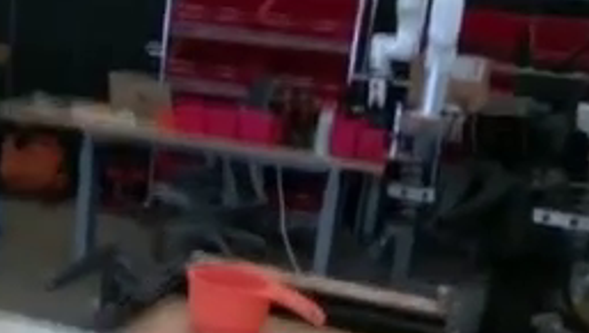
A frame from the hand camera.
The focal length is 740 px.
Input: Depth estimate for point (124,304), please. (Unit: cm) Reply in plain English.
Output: Looking through the camera, point (124,304) is about 73.9 cm away.
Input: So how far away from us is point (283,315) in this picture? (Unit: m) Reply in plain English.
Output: Looking through the camera, point (283,315) is about 0.793 m away.
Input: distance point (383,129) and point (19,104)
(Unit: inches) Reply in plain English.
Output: Point (383,129) and point (19,104) sit about 76.7 in from each other.
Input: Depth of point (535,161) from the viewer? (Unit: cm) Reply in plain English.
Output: The distance between the lens and point (535,161) is 60.7 cm.
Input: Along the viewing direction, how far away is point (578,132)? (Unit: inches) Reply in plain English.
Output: Seen from the camera, point (578,132) lies at a depth of 25.2 in.
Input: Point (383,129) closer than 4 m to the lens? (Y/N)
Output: Y
